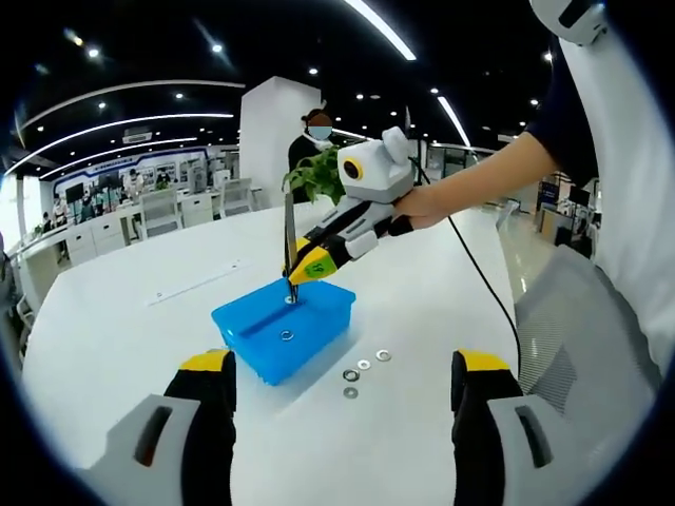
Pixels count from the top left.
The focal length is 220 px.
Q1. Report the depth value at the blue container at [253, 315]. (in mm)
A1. 297 millimeters.

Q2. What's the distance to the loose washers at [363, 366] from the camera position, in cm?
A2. 24.3 centimeters.

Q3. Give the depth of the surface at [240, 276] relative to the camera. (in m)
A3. 0.446 meters.

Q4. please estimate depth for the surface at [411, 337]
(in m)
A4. 0.289 meters.

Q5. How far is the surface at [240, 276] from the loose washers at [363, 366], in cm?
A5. 32.9 centimeters.

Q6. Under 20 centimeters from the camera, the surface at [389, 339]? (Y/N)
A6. N.

